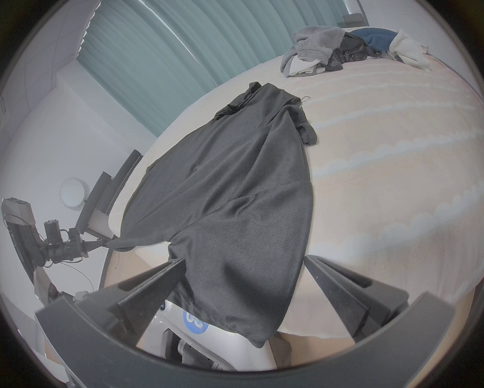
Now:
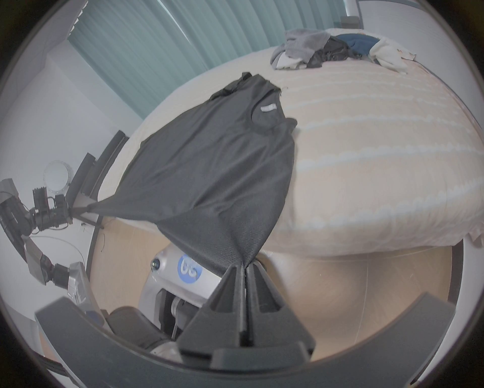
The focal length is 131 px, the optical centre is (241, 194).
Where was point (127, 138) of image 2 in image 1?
[141, 157]
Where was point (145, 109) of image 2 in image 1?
[160, 127]
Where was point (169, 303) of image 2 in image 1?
[176, 343]
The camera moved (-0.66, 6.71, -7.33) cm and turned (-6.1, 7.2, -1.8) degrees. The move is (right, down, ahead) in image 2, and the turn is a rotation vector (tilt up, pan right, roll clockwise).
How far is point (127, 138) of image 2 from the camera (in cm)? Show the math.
In image 1: (141, 157)
Lens distortion: too large to triangulate
Depth by eye ~ 176.3 cm
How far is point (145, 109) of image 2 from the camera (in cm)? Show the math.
In image 1: (160, 127)
Lens distortion: too large to triangulate
Depth by eye ~ 188.7 cm
